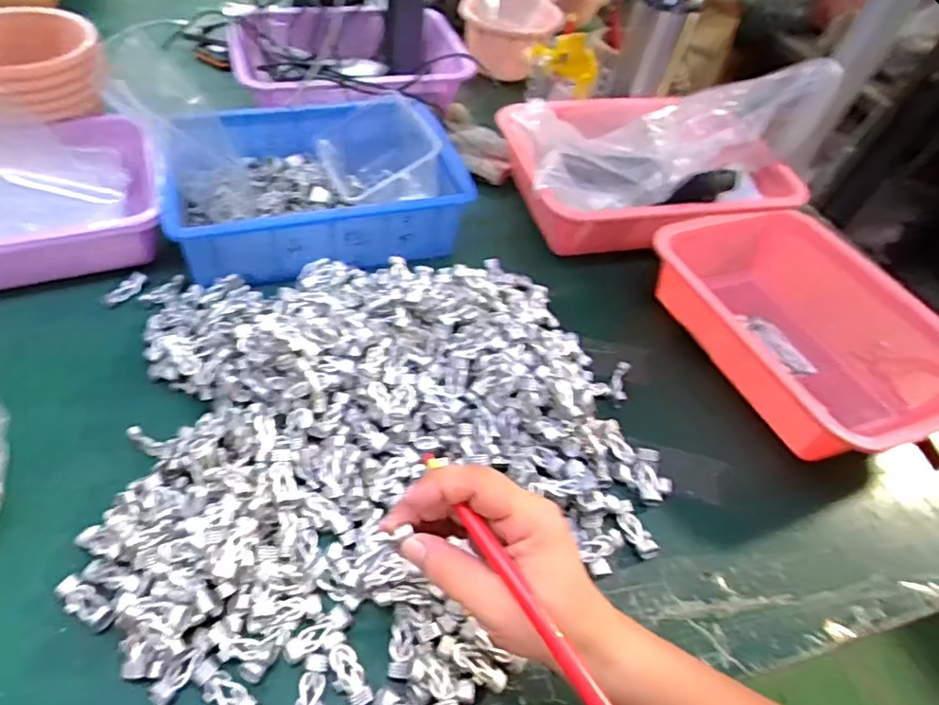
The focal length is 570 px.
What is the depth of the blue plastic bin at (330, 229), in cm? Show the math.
Edge pixels: (161, 215), (476, 185)
True span ~ 33.8 cm
Span in the image = sqrt((476 - 161)**2 + (215 - 185)**2) = 316 px
Distance from the camera = focal length * true span / span in the image = 570 * 33.8 / 316 = 61.0 cm
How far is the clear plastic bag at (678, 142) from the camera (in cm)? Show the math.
Edge pixels: (519, 125), (842, 77)
True span ~ 36.0 cm
Span in the image = sqrt((842 - 519)**2 + (125 - 77)**2) = 327 px
Distance from the camera = focal length * true span / span in the image = 570 * 36.0 / 327 = 62.8 cm
